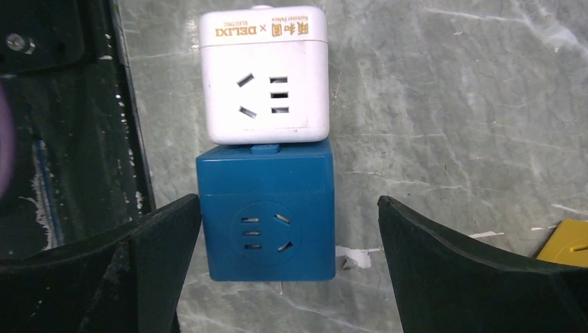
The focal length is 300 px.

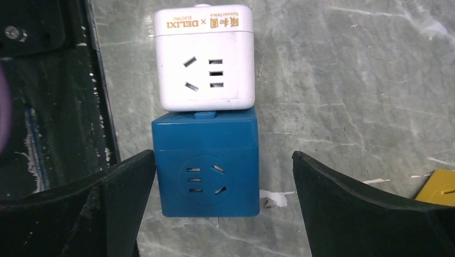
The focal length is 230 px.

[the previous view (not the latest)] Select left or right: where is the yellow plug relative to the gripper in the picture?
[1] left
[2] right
2
